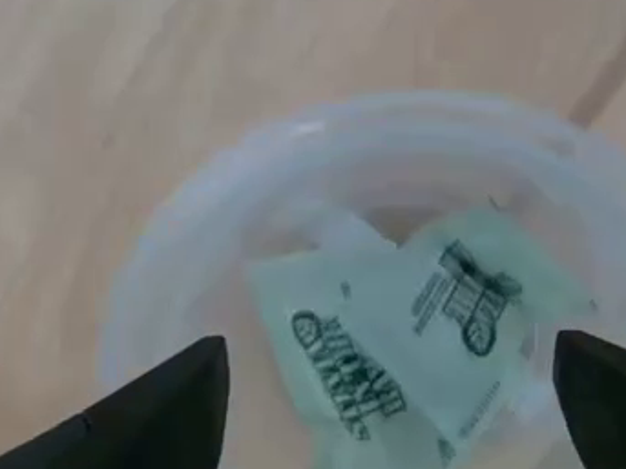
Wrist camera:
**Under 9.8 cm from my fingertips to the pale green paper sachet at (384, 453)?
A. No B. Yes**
B

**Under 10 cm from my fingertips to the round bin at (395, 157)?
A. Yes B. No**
A

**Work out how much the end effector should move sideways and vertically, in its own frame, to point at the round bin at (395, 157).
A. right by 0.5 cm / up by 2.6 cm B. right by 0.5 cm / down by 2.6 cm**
A

